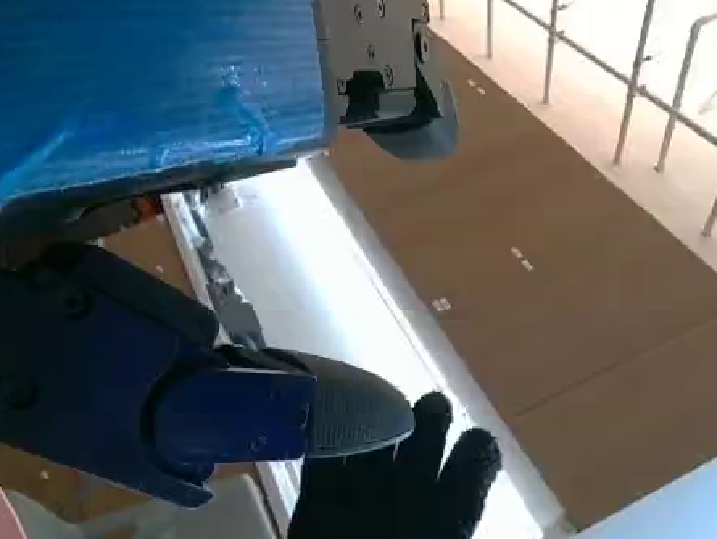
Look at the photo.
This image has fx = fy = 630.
**Pixel (714, 123) vs pixel (4, 533), which is nearer the lens?
A: pixel (4, 533)
B: pixel (714, 123)**
A

**How far away does pixel (695, 26) sit from the point where this was shot?
A: 1.4 m
B: 2.7 m**
B

**Is pixel (632, 323) less than 0.9 m away from where the picture was taken?
A: Yes
B: No**
B

**Tell me: pixel (200, 249) or pixel (551, 531), which is nearer the camera?
A: pixel (200, 249)
B: pixel (551, 531)**
B

**What's the depth of pixel (215, 218) in this frame?
A: 3.1 m
B: 6.7 m**
A

